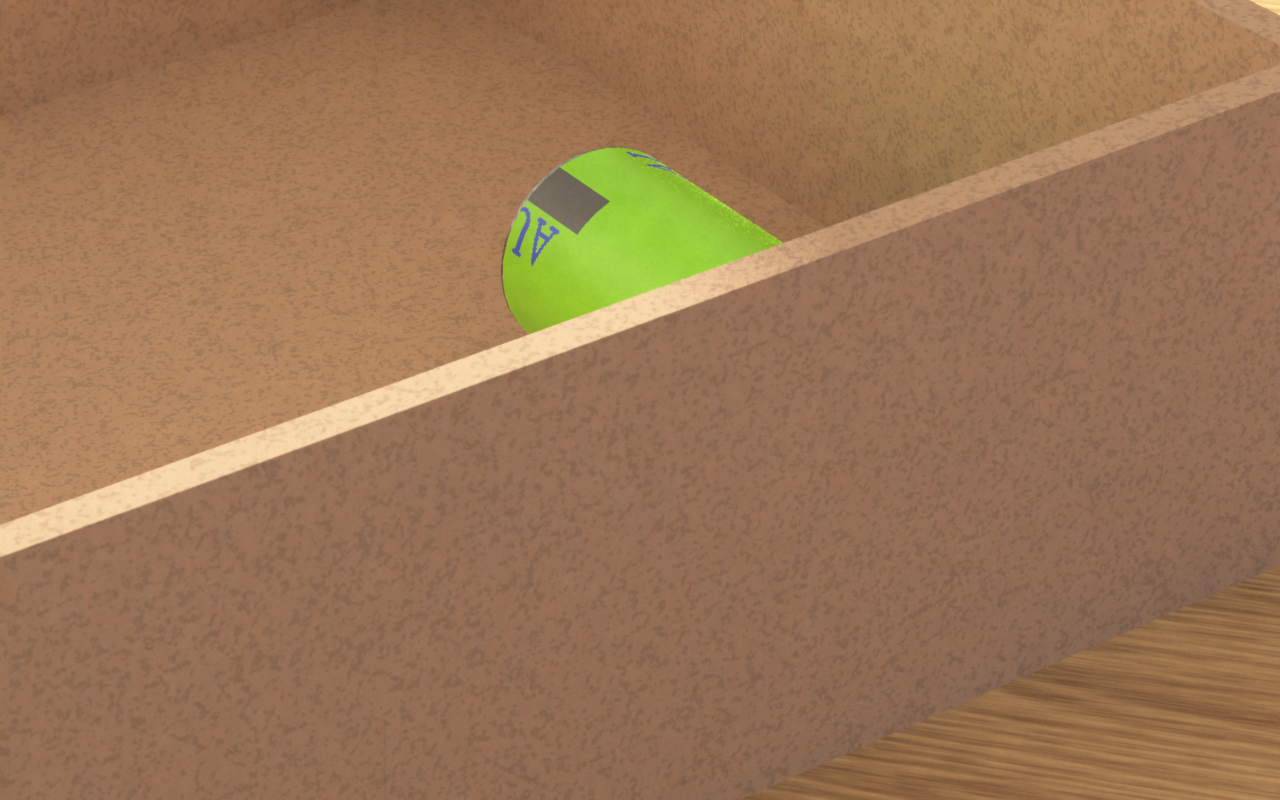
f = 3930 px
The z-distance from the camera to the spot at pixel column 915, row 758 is 82.7 cm.
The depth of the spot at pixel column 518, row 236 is 94.8 cm.
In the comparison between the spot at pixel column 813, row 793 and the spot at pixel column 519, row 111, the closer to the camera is the spot at pixel column 813, row 793.
